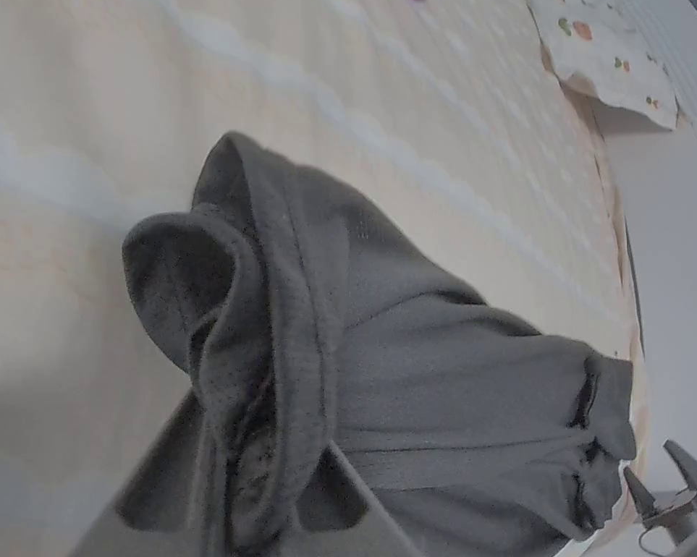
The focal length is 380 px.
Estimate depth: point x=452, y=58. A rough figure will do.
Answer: It's 11 inches away.
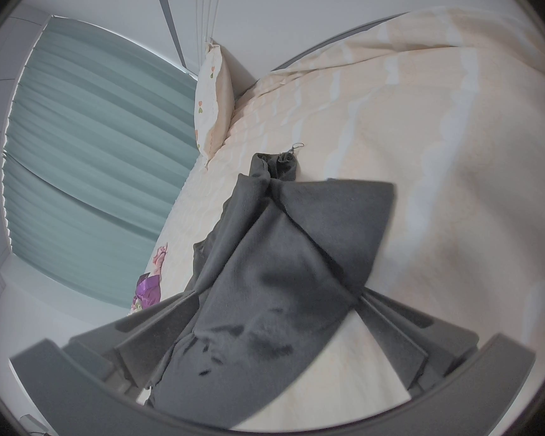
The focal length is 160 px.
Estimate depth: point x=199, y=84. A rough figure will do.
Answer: It's 17 inches away.
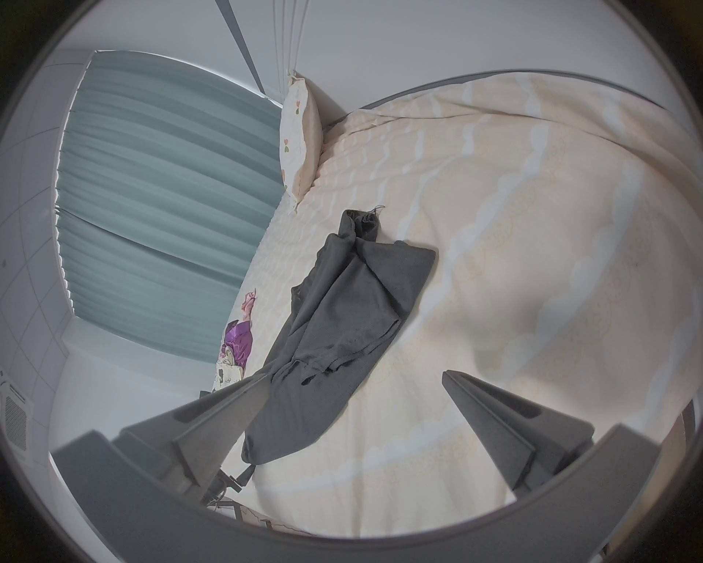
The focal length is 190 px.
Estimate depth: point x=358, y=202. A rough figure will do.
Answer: It's 11 inches away.
